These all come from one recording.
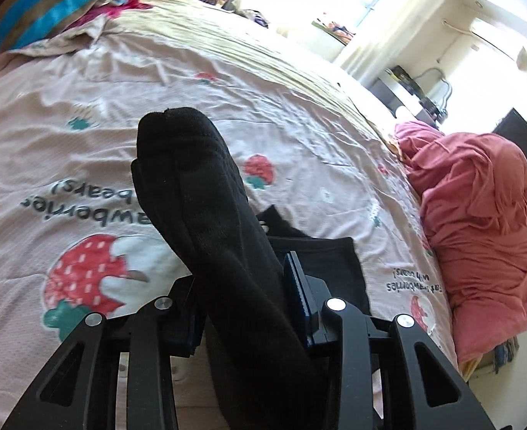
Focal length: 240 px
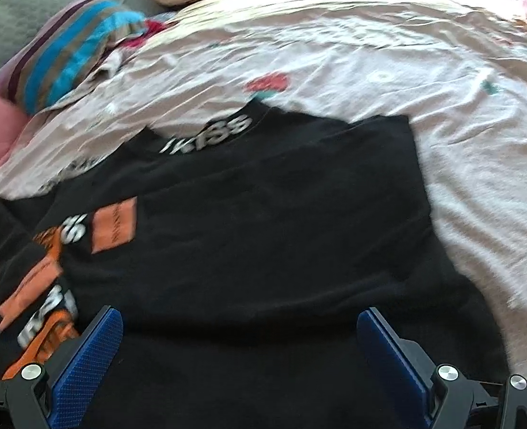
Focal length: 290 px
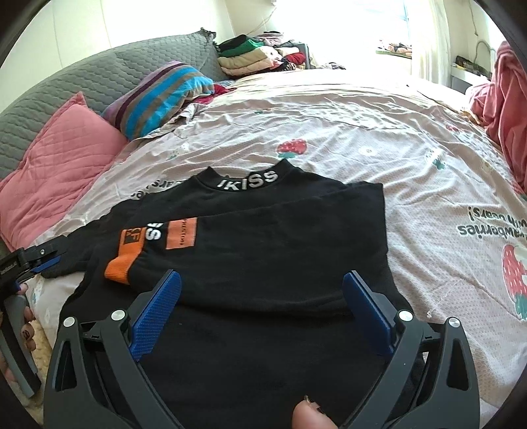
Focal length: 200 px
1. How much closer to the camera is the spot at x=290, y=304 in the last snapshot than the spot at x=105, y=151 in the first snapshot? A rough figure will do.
8 cm.
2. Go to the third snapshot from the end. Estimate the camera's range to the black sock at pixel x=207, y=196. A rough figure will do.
10 cm.
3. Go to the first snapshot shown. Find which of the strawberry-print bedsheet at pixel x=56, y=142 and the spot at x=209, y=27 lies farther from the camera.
The spot at x=209, y=27.
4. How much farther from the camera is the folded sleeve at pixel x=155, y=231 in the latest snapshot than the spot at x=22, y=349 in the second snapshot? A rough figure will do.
11 cm.
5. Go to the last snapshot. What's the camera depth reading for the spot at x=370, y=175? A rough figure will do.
28 cm.
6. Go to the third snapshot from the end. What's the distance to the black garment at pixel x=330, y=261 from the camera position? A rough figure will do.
34 cm.
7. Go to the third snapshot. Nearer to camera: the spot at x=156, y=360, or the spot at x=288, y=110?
The spot at x=156, y=360.
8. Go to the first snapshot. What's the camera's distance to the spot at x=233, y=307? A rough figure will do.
8 cm.
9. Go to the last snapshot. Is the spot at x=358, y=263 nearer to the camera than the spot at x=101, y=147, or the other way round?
The spot at x=358, y=263.
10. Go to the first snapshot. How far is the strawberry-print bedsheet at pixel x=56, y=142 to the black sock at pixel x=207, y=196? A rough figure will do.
28 cm.
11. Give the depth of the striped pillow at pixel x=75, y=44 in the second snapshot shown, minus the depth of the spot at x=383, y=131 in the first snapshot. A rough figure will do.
-36 cm.
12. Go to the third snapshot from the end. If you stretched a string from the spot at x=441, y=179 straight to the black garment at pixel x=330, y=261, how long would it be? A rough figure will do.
64 cm.
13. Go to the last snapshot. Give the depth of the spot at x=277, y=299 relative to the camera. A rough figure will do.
17 cm.
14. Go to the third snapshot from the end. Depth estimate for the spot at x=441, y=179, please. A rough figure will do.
65 cm.
